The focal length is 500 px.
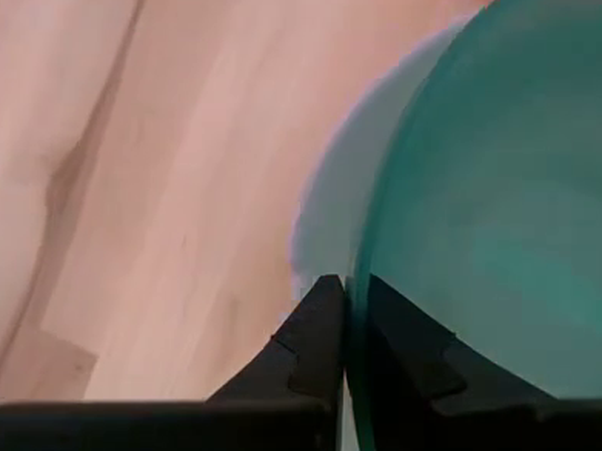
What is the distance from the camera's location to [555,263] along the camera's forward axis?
13.5cm

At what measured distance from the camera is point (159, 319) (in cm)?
24.4

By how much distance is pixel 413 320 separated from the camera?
0.080 meters

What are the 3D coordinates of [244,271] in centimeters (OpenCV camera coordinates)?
(-2.7, 2.2, 23.9)

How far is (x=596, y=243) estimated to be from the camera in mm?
136

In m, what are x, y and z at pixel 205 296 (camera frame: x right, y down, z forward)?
(-0.046, 0.034, 0.242)

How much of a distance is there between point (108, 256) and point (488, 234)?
7.28 inches

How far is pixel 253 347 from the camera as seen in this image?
240 mm

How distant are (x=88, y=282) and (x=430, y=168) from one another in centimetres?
19.0

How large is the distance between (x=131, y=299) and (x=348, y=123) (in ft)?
0.445

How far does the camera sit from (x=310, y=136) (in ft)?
0.769

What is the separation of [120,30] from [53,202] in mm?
92

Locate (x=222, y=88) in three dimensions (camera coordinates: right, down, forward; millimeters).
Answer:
(-38, -66, 238)

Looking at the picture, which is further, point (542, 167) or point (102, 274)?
point (102, 274)

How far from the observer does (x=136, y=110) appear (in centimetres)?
24.3

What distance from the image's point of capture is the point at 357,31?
23.1cm

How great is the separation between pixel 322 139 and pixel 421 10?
75mm

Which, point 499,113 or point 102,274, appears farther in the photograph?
point 102,274

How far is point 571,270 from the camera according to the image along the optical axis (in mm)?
136

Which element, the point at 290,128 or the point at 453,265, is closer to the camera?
the point at 453,265

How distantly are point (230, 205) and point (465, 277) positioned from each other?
0.134 m
